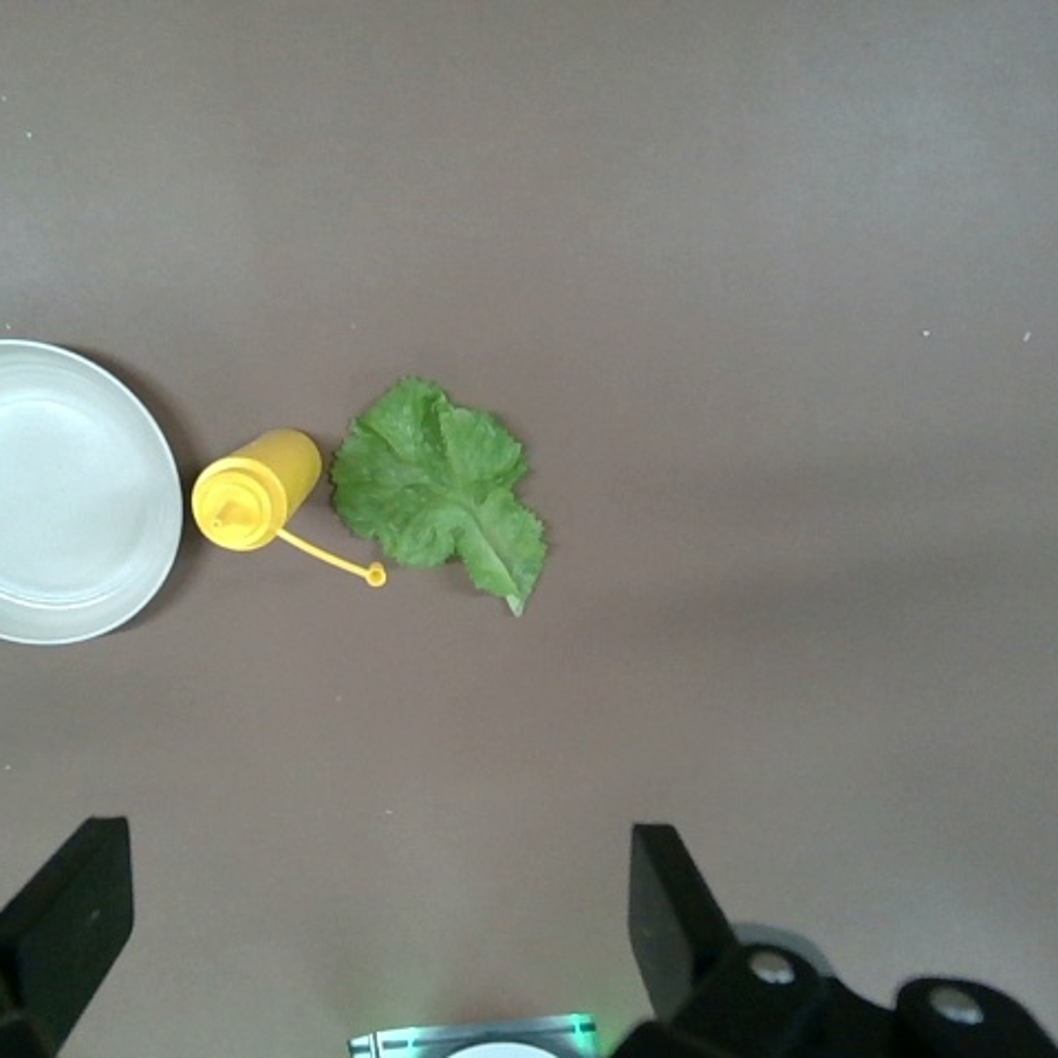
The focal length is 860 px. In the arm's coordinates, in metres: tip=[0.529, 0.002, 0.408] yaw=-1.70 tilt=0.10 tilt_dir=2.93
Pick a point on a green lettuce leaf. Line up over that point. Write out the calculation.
Green lettuce leaf: pixel (426, 468)
Where the gripper would land: (426, 491)
Error right in the image ≈ 0.000 m
Error up in the image ≈ 0.014 m
Image right, in the arm's axes = (cos(yaw), sin(yaw)) = (cos(-1.70), sin(-1.70)) = (-0.129, -0.992)
Image up, in the arm's axes = (-sin(yaw), cos(yaw)) = (0.992, -0.129)
Move = error right × image right + error up × image up = 0.000 × (-0.129, -0.992) + 0.014 × (0.992, -0.129) = (0.014, -0.002) m
New position = tip + move = (0.529, 0.002) + (0.014, -0.002) = (0.543, 0.000) m
Length of the move = √(0.014² + (-0.002)²) = 0.014 m
Lined up to begin with (within 0.02 m)? 0.014 < 0.02, so yes
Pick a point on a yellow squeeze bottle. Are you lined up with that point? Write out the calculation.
Yellow squeeze bottle: pixel (245, 497)
Where the gripper would land: (426, 491)
Error right in the image ≈ -0.083 m
Error up in the image ≈ 0.021 m
Image right, in the arm's axes = (cos(yaw), sin(yaw)) = (cos(-1.70), sin(-1.70)) = (-0.129, -0.992)
Image up, in the arm's axes = (-sin(yaw), cos(yaw)) = (0.992, -0.129)
Move = error right × image right + error up × image up = -0.083 × (-0.129, -0.992) + 0.021 × (0.992, -0.129) = (0.032, 0.080) m
New position = tip + move = (0.529, 0.002) + (0.032, 0.080) = (0.561, 0.082) m
Length of the move = √(0.032² + 0.080²) = 0.086 m
Lined up (within 0.02 m)? 0.086 ≥ 0.02, so no
